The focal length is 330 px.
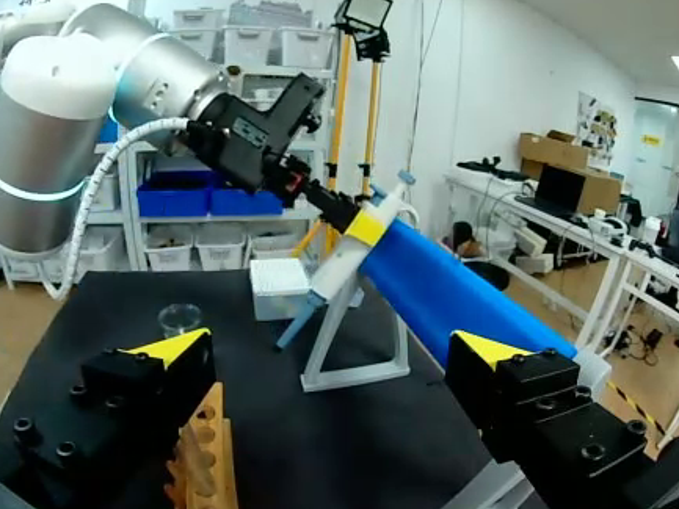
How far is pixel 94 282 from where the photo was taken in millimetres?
611

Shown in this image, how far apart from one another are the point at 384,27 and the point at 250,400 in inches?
101.65

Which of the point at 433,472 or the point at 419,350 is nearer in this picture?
the point at 433,472

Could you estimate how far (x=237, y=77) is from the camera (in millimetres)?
1380

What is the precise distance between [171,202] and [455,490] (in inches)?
70.74

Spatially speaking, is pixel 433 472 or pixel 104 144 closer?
pixel 433 472

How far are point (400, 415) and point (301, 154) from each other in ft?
7.030

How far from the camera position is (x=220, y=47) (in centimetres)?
164.1

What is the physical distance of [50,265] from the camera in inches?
60.79

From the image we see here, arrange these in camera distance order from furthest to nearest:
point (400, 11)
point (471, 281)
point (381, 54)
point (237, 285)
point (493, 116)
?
point (493, 116), point (400, 11), point (381, 54), point (237, 285), point (471, 281)

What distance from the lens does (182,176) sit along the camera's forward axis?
2079mm

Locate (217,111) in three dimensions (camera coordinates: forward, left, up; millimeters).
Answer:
(238, 100, 115)

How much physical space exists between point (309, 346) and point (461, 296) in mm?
367

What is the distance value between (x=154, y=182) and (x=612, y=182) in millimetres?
4023

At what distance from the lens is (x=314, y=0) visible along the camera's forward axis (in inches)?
73.07

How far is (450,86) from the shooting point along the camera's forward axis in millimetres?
2431

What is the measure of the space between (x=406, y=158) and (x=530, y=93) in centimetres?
167.9

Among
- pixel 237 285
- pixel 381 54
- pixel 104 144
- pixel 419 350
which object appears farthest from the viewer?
pixel 381 54

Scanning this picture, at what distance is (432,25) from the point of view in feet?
7.061

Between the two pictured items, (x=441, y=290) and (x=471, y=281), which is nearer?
(x=471, y=281)

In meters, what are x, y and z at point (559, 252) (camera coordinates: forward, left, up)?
(2.593, -2.039, -0.038)

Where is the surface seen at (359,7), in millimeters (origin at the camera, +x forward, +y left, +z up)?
(1333, -111, 1246)

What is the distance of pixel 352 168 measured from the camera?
2446 mm
